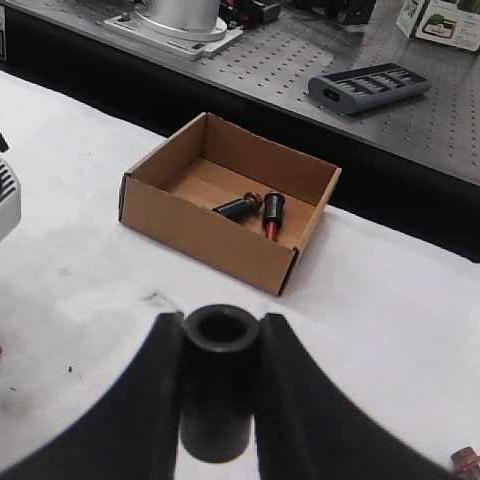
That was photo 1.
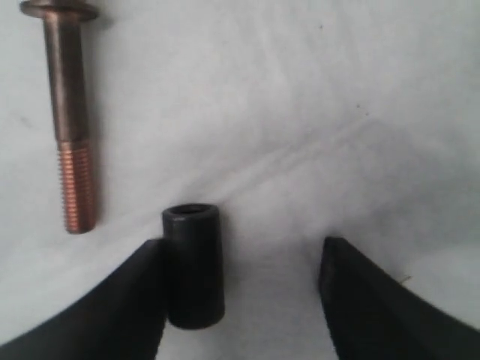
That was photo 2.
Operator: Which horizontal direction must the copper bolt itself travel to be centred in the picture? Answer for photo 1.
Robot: left
